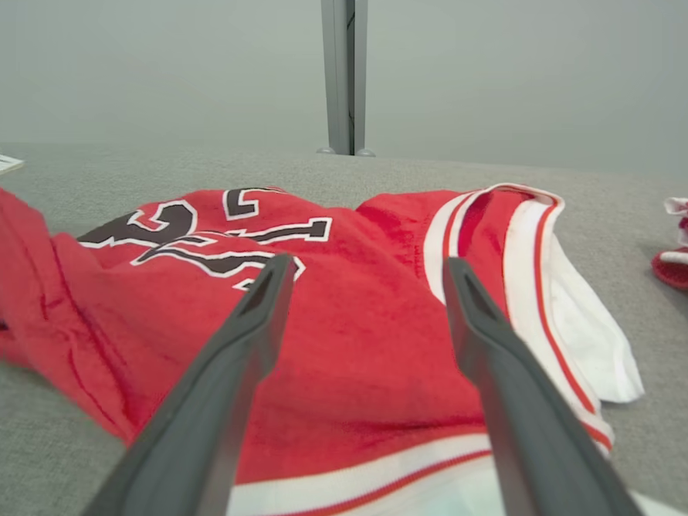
The z-distance from the camera to pixel <635, 86> is fifty-one centimetres.
In this image, the depth of pixel <187, 4> is roughly fifty-six centimetres.
Of the pair pixel <284, 133> and pixel <420, 488>, the one farther out is pixel <284, 133>.
